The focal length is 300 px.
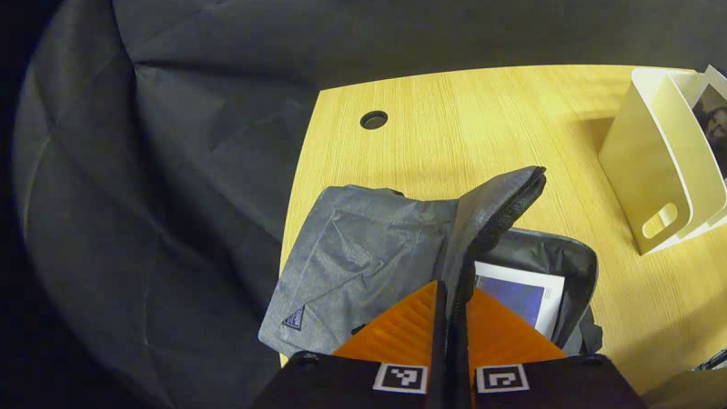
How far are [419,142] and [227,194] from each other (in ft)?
1.917

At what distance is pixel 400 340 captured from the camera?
97mm

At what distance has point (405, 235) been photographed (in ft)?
1.271

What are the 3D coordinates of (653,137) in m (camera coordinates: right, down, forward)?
(0.351, -0.084, 0.215)

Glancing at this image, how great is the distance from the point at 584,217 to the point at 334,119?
0.535 metres

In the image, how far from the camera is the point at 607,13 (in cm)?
31.9

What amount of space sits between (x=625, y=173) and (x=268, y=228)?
89.1cm

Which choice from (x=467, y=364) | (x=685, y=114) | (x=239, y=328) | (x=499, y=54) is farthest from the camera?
(x=239, y=328)

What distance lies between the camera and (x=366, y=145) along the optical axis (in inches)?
21.43

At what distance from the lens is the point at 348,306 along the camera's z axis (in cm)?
34.9

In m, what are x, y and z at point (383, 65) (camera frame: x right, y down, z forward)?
(0.029, -0.353, 0.591)

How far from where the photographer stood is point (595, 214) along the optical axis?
33.8cm

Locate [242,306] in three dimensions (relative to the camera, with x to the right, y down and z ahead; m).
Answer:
(-0.362, 0.331, 0.737)

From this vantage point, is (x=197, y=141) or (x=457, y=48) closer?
(x=457, y=48)

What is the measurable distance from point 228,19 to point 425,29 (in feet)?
1.432

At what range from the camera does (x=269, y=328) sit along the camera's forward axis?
13.73 inches

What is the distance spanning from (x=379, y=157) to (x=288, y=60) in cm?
35.0

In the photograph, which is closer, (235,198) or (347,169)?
(347,169)

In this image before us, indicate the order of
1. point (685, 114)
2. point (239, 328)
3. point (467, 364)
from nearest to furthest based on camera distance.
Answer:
point (467, 364)
point (685, 114)
point (239, 328)

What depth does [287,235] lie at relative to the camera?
0.482 metres

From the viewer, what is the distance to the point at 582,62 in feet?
1.581

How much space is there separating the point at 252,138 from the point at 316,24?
0.415 m

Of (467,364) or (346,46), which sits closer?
(467,364)
